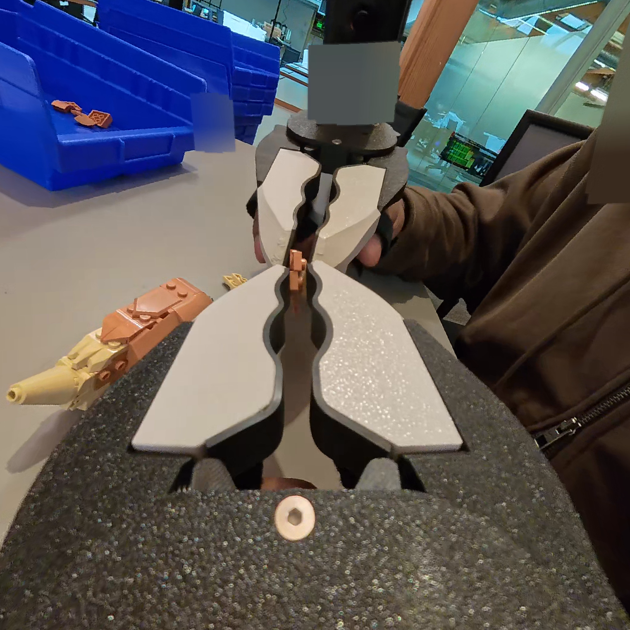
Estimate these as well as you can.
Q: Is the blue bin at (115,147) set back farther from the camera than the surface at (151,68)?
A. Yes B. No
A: B
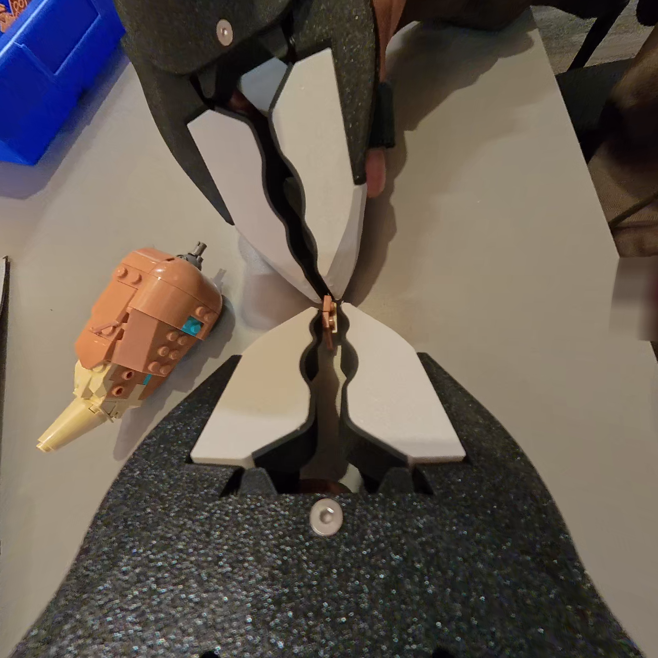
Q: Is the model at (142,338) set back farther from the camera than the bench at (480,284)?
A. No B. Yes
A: A
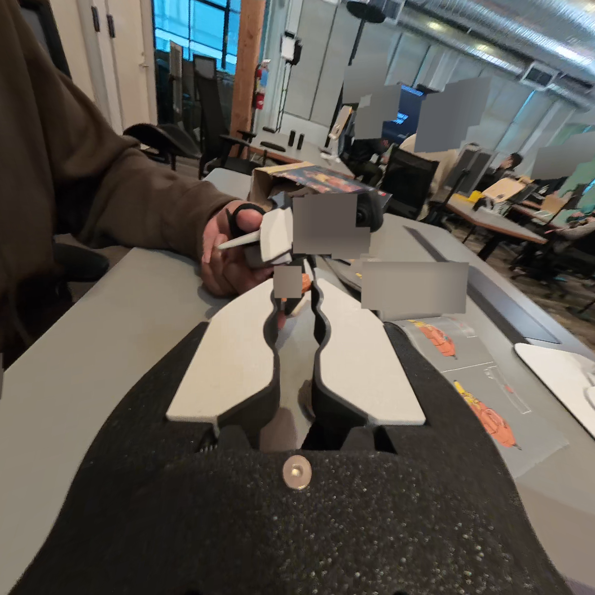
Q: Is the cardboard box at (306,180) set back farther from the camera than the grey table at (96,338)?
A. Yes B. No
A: A
